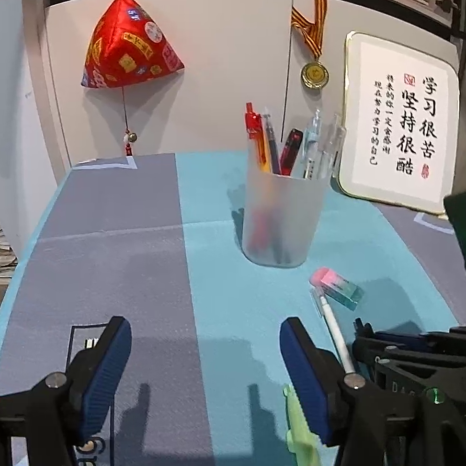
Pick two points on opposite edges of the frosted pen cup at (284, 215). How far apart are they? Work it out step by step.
Actual size ≈ 6.4 cm
Edge pixels: (244, 204), (317, 224)
Apparent size = √((317 − 244)² + (224 − 204)²) = 76 px
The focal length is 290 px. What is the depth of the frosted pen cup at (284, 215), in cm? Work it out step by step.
Distance from the camera = focal length × actual size ÷ apparent size = 290 × 6.4 ÷ 76 = 24.4 cm
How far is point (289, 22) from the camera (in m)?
0.465
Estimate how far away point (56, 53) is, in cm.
46.3
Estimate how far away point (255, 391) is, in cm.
18.1
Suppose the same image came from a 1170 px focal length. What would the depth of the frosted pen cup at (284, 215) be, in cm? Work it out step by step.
Distance from the camera = focal length × actual size ÷ apparent size = 1170 × 6.4 ÷ 76 = 98.5 cm
